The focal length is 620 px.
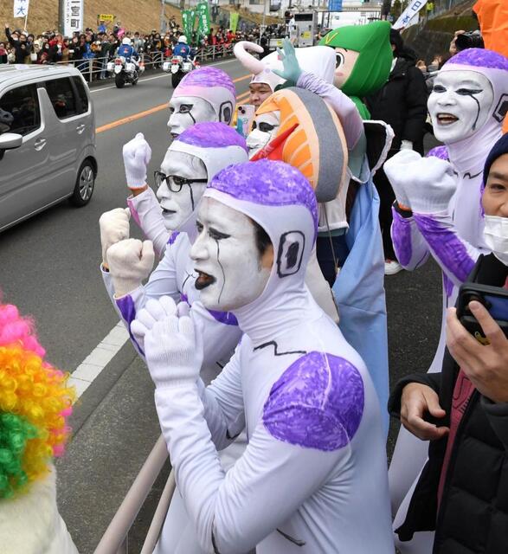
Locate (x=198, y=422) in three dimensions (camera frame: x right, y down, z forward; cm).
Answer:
(-14, 36, 156)

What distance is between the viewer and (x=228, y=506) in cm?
145

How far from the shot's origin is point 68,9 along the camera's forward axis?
21625mm

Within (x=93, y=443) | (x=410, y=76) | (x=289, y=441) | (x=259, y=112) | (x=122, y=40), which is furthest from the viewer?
(x=122, y=40)

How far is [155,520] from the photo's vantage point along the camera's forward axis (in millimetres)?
2217

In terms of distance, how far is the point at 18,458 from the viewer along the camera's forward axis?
122cm

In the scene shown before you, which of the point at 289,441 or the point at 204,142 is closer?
the point at 289,441

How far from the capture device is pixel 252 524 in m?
1.44

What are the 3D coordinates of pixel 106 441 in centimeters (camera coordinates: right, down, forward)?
(-88, 99, 373)

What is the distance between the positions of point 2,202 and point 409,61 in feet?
14.4

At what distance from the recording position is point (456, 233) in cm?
231

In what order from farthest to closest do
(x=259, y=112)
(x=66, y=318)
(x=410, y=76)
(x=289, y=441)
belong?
1. (x=410, y=76)
2. (x=66, y=318)
3. (x=259, y=112)
4. (x=289, y=441)

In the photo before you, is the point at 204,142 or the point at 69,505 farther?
the point at 69,505

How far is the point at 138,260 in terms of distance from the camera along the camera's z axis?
218cm

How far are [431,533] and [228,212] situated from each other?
50.9 inches

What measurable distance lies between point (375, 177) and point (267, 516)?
525 centimetres

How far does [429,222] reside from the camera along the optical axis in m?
2.24

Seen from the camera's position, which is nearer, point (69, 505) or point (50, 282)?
point (69, 505)

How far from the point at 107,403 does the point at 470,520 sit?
2973mm

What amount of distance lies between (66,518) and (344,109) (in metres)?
2.38

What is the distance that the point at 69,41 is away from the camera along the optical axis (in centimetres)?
2102

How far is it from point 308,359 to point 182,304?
39cm

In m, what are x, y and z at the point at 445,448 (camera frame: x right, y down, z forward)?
(0.55, 0.50, 1.81)
